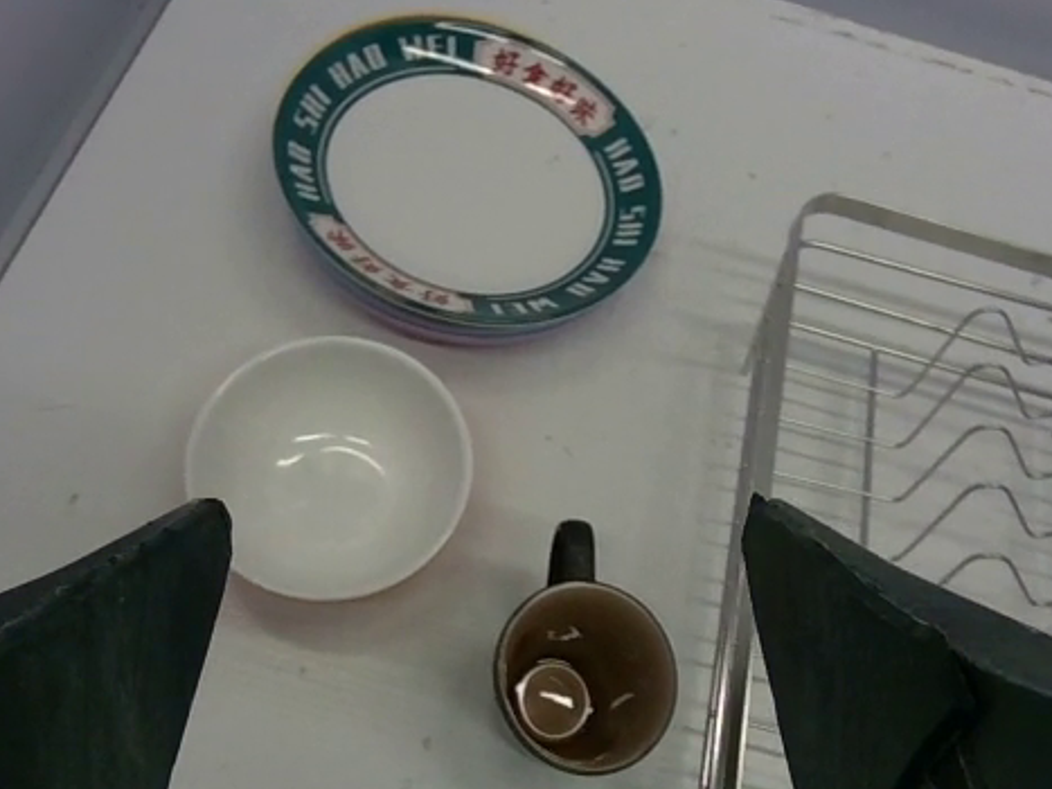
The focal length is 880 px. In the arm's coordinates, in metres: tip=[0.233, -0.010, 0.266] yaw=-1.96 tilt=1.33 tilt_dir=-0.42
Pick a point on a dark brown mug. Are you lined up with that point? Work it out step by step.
Dark brown mug: pixel (586, 677)
Where the gripper would land if lowered vertically: (418, 749)
Gap right in the image ≈ 0.071 m
Gap up in the image ≈ 0.029 m
Image right, in the arm's axes = (cos(yaw), sin(yaw)) = (cos(-1.96), sin(-1.96)) = (-0.379, -0.925)
Image up, in the arm's axes = (-sin(yaw), cos(yaw)) = (0.925, -0.379)
Move = gap right · image right + gap up · image up = 0.071 · (-0.379, -0.925) + 0.029 · (0.925, -0.379) = (0.000, -0.077) m
Goal = tip + move = (0.233, -0.010) + (0.000, -0.077) = (0.233, -0.087) m
Length of the move = √(0.000² + (-0.077)²) = 0.077 m
Lined up (within 0.02 m)? 0.077 ≥ 0.02, so no
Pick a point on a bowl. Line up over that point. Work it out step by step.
Bowl: pixel (330, 442)
Where the gripper would land if lowered vertically: (418, 749)
Gap right in the image ≈ -0.048 m
Gap up in the image ≈ 0.128 m
Image right, in the arm's axes = (cos(yaw), sin(yaw)) = (cos(-1.96), sin(-1.96)) = (-0.379, -0.925)
Image up, in the arm's axes = (-sin(yaw), cos(yaw)) = (0.925, -0.379)
Move = gap right · image right + gap up · image up = -0.048 · (-0.379, -0.925) + 0.128 · (0.925, -0.379) = (0.137, -0.004) m
Goal = tip + move = (0.233, -0.010) + (0.137, -0.004) = (0.370, -0.014) m
Length of the move = √(0.137² + (-0.004)²) = 0.137 m
Lined up before the move (within 0.02 m)? 0.137 ≥ 0.02, so no
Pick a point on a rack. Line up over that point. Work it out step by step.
Rack: pixel (1005, 418)
Where the gripper would land if lowered vertically: (418, 749)
Gap right in the image ≈ 0.317 m
Gap up in the image ≈ 0.178 m
Image right, in the arm's axes = (cos(yaw), sin(yaw)) = (cos(-1.96), sin(-1.96)) = (-0.379, -0.925)
Image up, in the arm's axes = (-sin(yaw), cos(yaw)) = (0.925, -0.379)
Move = gap right · image right + gap up · image up = 0.317 · (-0.379, -0.925) + 0.178 · (0.925, -0.379) = (0.045, -0.361) m
Goal = tip + move = (0.233, -0.010) + (0.045, -0.361) = (0.278, -0.371) m
Length of the move = √(0.045² + (-0.361)²) = 0.364 m
Lined up before the move (within 0.02 m)? 0.364 ≥ 0.02, so no
